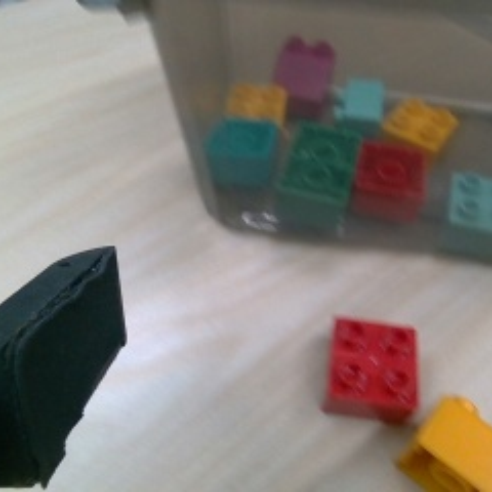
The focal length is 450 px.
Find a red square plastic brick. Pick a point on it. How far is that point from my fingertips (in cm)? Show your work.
Where the fingertips would meet: pixel (314, 275), depth ≈ 11.4 cm
Red square plastic brick: pixel (372, 372), depth ≈ 15.9 cm
Forward = object depth - fingertip depth = 15.9 - 11.4 = 4.5 cm
Right of the fingertips ≈ 2.5 cm
Down from the fingertips ≈ 3.8 cm
Total distance = sqrt(forward^2 + right^2 + down^2) = sqrt(4.5^2 + 2.5^2 + 3.8^2) = 6.4 cm
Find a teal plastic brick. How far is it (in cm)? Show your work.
Position in the image: (314, 187)
Edges: (286, 171), (351, 184)
Span in the image = sqrt((351 - 286)^2 + (184 - 171)^2) = 66 px
Actual span ≈ 2.6 cm
Distance = focal length * actual span / span in the image = 450 * 2.6 / 66 = 17.7 cm
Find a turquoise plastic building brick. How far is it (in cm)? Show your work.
Position in the image: (244, 138)
Edges: (208, 152), (275, 152)
Span in the image = 275 - 208 = 67 px
Actual span ≈ 2.7 cm
Distance = focal length * actual span / span in the image = 450 * 2.7 / 67 = 18.1 cm
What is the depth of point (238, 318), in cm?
19.3
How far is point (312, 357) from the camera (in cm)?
18.3
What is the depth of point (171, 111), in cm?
27.9
